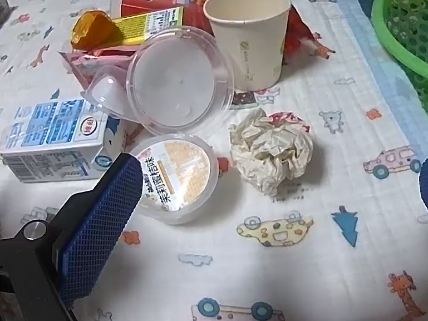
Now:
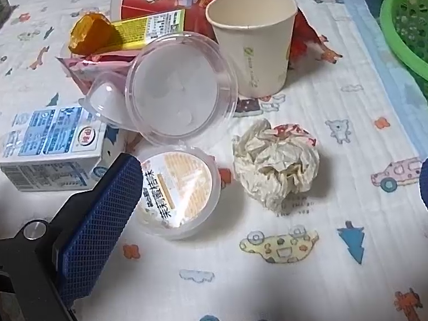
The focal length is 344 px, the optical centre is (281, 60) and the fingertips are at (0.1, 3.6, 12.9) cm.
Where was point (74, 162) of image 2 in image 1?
[76, 151]
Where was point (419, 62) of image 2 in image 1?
[411, 56]
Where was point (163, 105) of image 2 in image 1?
[163, 97]
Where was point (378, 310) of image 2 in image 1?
[372, 292]
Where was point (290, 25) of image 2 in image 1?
[284, 21]
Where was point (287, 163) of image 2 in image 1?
[282, 148]
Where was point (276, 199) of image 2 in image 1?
[272, 183]
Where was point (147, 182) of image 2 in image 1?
[148, 169]
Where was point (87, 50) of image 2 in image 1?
[88, 46]
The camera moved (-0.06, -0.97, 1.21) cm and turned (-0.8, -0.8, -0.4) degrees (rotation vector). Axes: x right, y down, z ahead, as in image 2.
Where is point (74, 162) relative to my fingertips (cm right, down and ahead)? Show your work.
Same point in image 1: (76, 151)
Lens distortion: too large to triangulate
Estimated depth: about 21.1 cm
Right of the camera: about -15.2 cm
Down from the camera: about 7.5 cm
From the fingertips = (right, down, depth) - fingertips = (-15.2, 7.5, 21.1) - (0.1, 3.6, 12.9) = (-15.3, 3.9, 8.2) cm
Would the fingertips close on that exact spot? no
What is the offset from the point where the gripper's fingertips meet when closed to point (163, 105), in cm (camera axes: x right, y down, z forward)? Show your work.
Same point in image 1: (163, 97)
Lens distortion: small
With the camera's turn undone = (163, 97) rotated by (0.8, 0.8, 0.4) degrees = (168, 91)
Disparity in y = 91 - 105 = -14 px
Pixels from centre = 91 - 60 = 31 px
Depth = (focal length * move down - pixels from centre * move ahead) / disparity = (344 * (-0.97) - 31 * 1.21) / (-14) = (-333.68 - 37.51) / (-14) = -371.19 / (-14) = 26.5 cm
Right of the camera: about -9.6 cm
Down from the camera: about 3.7 cm
From the fingertips = (right, down, depth) - fingertips = (-9.6, 3.7, 26.5) - (0.1, 3.6, 12.9) = (-9.7, 0.1, 13.6) cm
Would the fingertips close on that exact spot? no
